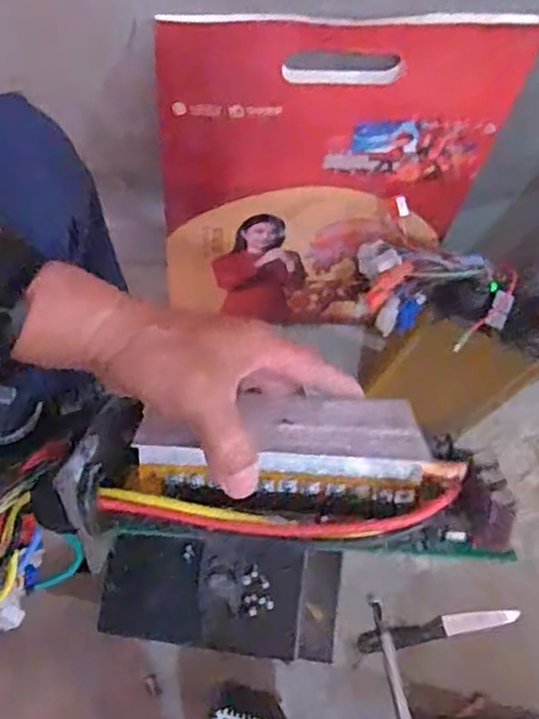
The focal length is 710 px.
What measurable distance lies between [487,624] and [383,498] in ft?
1.596

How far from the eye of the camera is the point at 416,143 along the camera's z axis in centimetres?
59.6

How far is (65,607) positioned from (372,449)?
51.5 cm

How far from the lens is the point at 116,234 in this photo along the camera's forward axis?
0.746 metres

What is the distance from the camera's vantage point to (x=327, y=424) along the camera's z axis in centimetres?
38.3

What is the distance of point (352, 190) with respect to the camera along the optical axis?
0.640 m

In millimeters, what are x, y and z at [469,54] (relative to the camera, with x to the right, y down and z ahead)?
(140, -218, 527)

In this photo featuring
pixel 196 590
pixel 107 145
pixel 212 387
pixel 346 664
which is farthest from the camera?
pixel 346 664

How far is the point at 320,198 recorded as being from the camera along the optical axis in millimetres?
650

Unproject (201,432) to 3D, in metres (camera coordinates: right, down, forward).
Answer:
(-0.034, 0.035, 0.334)

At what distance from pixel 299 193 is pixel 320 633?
1.215ft

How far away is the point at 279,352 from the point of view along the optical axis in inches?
14.99

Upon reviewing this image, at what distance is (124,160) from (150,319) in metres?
0.351

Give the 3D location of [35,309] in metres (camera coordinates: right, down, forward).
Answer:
(-0.116, -0.024, 0.335)

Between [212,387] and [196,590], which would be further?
[196,590]

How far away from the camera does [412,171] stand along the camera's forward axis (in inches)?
24.63

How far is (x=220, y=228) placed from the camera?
675 mm

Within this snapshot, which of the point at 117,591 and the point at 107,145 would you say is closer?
the point at 117,591

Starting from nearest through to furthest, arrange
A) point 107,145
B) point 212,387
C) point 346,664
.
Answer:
point 212,387, point 107,145, point 346,664

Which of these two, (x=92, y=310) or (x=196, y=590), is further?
(x=196, y=590)

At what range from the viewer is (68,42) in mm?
521

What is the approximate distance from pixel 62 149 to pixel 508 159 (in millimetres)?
426

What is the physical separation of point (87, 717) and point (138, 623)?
12.23 inches
